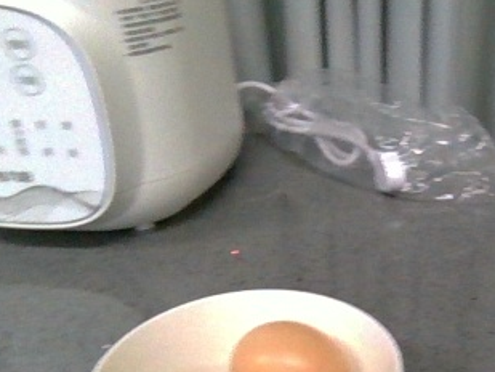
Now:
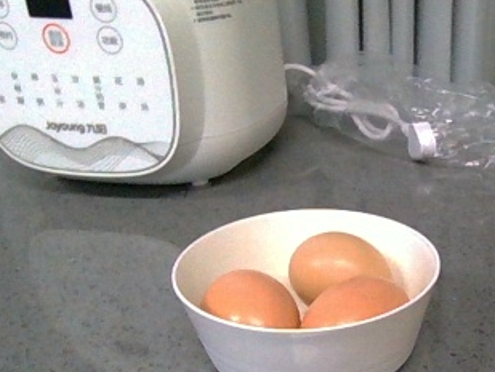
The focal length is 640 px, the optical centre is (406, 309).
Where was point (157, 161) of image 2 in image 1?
[92, 211]
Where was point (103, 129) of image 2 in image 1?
[28, 176]
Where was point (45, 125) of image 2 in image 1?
out of view
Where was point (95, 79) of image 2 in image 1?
[14, 122]
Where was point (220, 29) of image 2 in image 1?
[157, 62]
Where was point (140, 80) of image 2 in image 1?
[65, 124]
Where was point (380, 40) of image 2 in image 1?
[345, 53]
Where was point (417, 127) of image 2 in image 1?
[384, 158]
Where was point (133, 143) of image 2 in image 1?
[63, 192]
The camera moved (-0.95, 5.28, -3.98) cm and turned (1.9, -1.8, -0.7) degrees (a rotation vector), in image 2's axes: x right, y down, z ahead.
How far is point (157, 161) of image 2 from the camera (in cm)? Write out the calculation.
Same point in image 1: (92, 211)
Lens distortion: small
With the camera's turn undone = (92, 211) rotated by (-1.9, 1.8, 0.7) degrees = (119, 230)
Parallax in y = 230 - 161 = 69 px
Pixels from centre = 230 - 309 = -79 px
Depth = (focal length × move down - pixels from centre × move ahead) / parallax = (640 × 5.28 - (-79) × (-3.98)) / 69 = (3379.2 - 314.42) / 69 = 3064.78 / 69 = 44.4 cm
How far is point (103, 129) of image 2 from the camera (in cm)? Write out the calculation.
Same point in image 1: (28, 176)
Lens distortion: small
With the camera's turn undone = (28, 176) rotated by (-1.9, 1.8, 0.7) degrees = (58, 196)
Parallax in y = 196 - 129 = 67 px
Pixels from centre = 196 - 309 = -113 px
Depth = (focal length × move down - pixels from centre × move ahead) / parallax = (640 × 5.28 - (-113) × (-3.98)) / 67 = (3379.2 - 449.74) / 67 = 2929.46 / 67 = 43.7 cm
